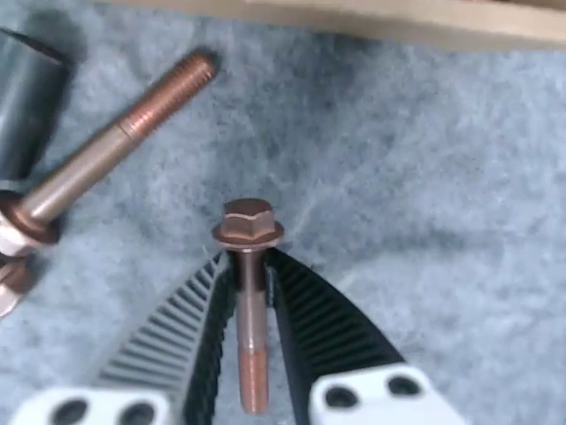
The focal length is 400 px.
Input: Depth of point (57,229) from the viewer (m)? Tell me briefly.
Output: The distance from the camera to point (57,229) is 0.122 m.
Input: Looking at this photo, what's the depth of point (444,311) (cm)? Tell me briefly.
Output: The camera is separated from point (444,311) by 13.7 cm.
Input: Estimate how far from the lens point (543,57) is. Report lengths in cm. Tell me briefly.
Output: Relative to the camera, point (543,57) sits at a depth of 11.5 cm.
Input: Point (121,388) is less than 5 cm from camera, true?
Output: No.
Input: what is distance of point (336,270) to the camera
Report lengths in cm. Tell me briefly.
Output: In this image, the depth of point (336,270) is roughly 13.2 cm.
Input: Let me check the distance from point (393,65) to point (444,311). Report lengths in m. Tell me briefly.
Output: A straight line from point (393,65) to point (444,311) would be 0.082 m long.
